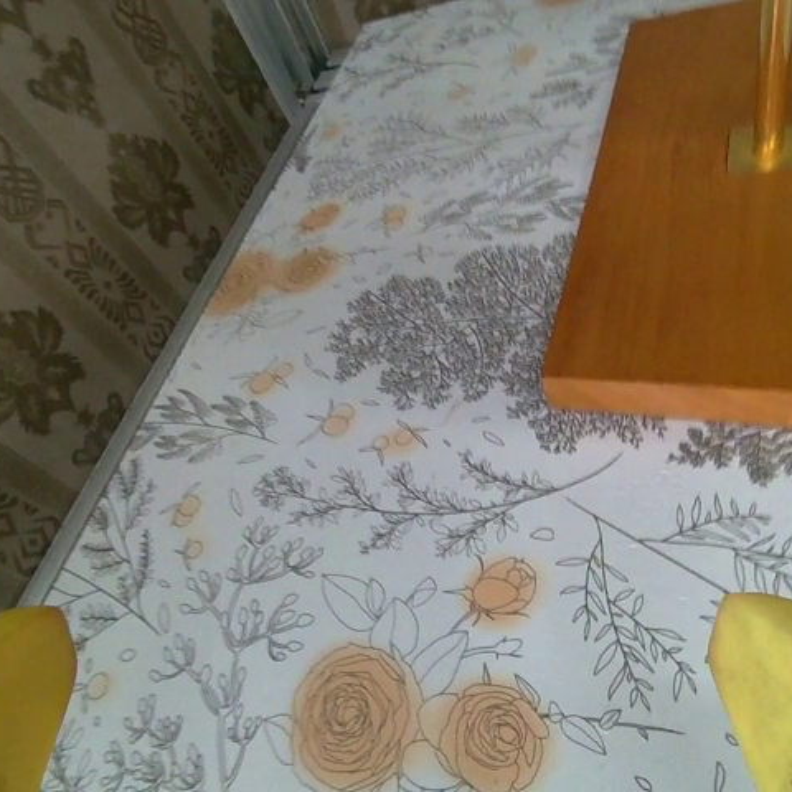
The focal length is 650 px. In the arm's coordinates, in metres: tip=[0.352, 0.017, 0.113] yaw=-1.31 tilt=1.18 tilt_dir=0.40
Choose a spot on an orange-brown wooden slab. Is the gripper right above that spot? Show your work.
Orange-brown wooden slab: at (726, 297)
Spot straight below the gripper: (517, 760)
Offset right in the picture ~ 0.086 m
Offset up in the picture ~ 0.115 m
Picture right, in the arm's axes = (cos(yaw), sin(yaw)) = (cos(-1.31), sin(-1.31)) = (0.258, -0.966)
Picture up, in the arm's axes = (-sin(yaw), cos(yaw)) = (0.966, 0.258)
Move = offset right * picture right + offset up * picture up = 0.086 * (0.258, -0.966) + 0.115 * (0.966, 0.258) = (0.133, -0.053) m
Target = tip + move = (0.352, 0.017) + (0.133, -0.053) = (0.485, -0.036) m
Distance to move = sqrt(0.133**2 + (-0.053)**2) = 0.143 m
Lined up (within 0.02 m)? 0.143 >= 0.02, so no
